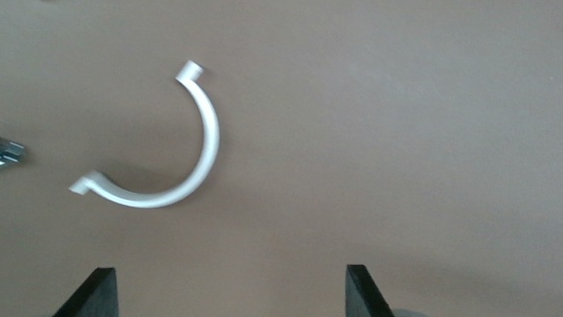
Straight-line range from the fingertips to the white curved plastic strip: 31.4cm.
